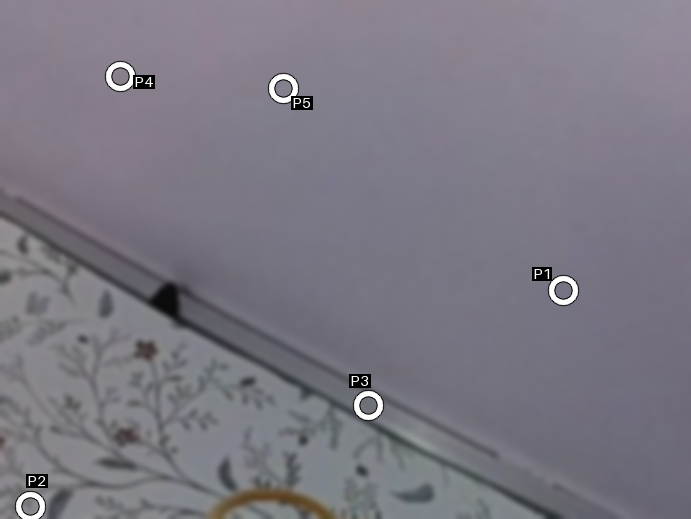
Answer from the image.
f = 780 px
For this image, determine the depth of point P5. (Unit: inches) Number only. 18
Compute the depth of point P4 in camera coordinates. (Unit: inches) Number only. 21
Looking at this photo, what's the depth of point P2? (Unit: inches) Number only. 17
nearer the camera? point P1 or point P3 point P1
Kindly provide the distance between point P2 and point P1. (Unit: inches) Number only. 14
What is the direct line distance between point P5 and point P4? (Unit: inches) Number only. 6
